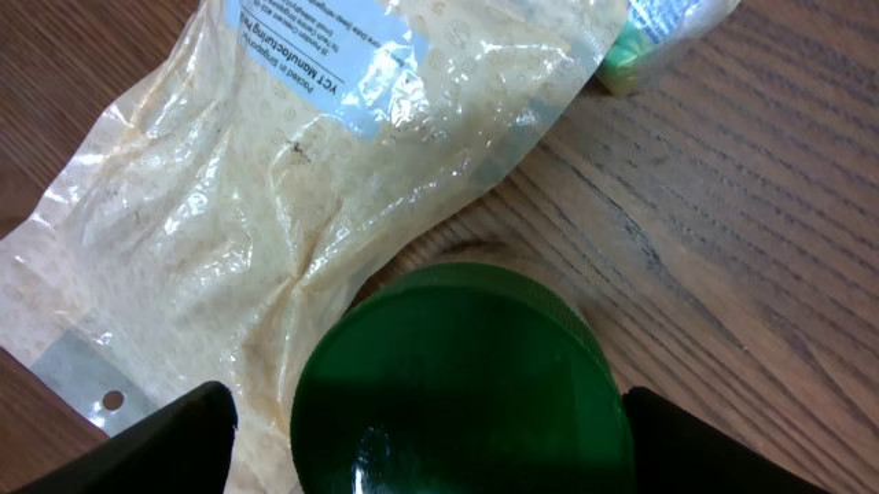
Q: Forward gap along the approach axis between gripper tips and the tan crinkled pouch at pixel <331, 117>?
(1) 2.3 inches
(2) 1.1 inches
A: 1
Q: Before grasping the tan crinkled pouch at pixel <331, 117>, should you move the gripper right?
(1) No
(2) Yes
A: 1
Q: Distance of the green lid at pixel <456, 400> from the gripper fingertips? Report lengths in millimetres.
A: 16 millimetres.
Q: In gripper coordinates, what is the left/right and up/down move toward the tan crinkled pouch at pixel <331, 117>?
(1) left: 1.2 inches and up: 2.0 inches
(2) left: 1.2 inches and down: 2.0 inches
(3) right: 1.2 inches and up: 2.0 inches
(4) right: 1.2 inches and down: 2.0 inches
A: 1
